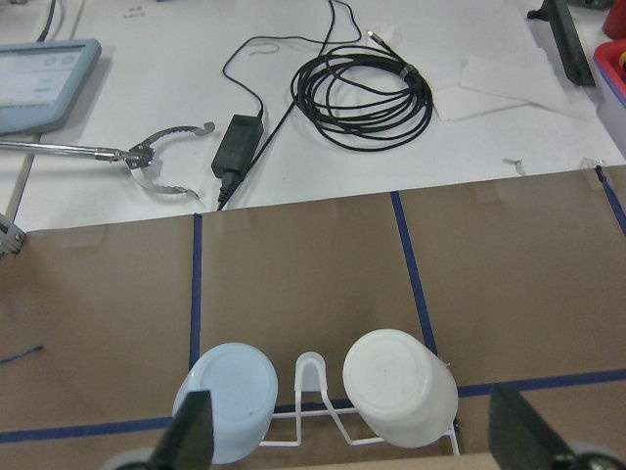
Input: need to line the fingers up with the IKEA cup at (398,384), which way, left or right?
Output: right
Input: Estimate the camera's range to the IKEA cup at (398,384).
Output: about 28.6 cm
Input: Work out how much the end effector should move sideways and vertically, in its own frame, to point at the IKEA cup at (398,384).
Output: 4.0 cm to the right; 5.0 cm down
